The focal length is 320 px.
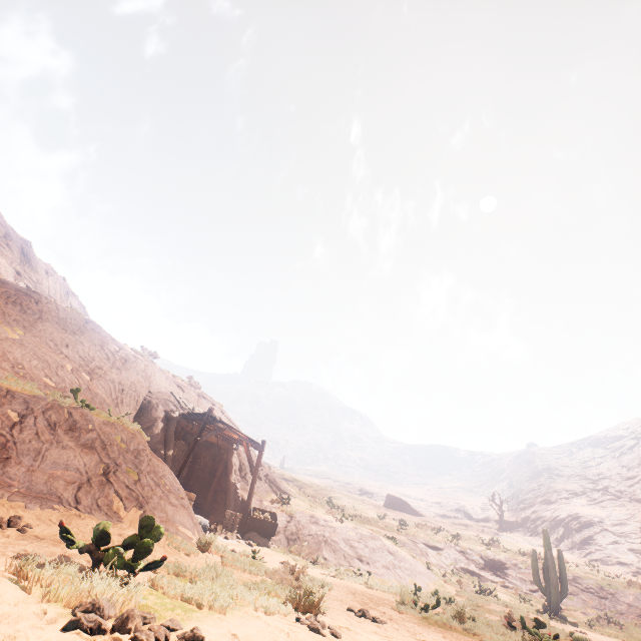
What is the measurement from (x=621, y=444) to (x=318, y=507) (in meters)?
84.2

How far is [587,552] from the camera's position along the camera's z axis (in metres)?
40.0

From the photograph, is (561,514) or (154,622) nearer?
(154,622)

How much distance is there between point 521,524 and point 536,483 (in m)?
15.8

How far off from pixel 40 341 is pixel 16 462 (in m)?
9.15

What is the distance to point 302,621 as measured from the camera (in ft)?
11.9

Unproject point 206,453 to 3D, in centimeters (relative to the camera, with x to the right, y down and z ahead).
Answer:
(-713, 833, 2011)

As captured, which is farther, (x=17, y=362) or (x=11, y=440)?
(x=17, y=362)

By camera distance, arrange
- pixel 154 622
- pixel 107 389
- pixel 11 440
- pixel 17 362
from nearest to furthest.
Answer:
pixel 154 622, pixel 11 440, pixel 17 362, pixel 107 389

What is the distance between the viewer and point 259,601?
3.92 metres

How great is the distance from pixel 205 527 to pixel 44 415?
7.88 metres

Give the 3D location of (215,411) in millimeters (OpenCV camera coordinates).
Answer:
(-7378, 6390, 22594)

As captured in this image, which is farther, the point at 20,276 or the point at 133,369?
the point at 20,276

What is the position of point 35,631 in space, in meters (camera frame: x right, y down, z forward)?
(-1.65, 1.80, 1.86)

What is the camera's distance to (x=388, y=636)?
13.6 ft

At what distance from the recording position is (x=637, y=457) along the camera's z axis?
64125mm

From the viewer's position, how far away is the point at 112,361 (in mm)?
16266

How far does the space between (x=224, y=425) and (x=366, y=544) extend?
971 centimetres

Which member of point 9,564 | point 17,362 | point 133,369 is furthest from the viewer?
point 133,369

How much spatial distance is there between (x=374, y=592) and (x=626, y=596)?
80.2 feet

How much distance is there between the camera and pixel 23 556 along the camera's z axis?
3510mm

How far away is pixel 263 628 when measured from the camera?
3092mm

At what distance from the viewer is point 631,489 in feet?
180
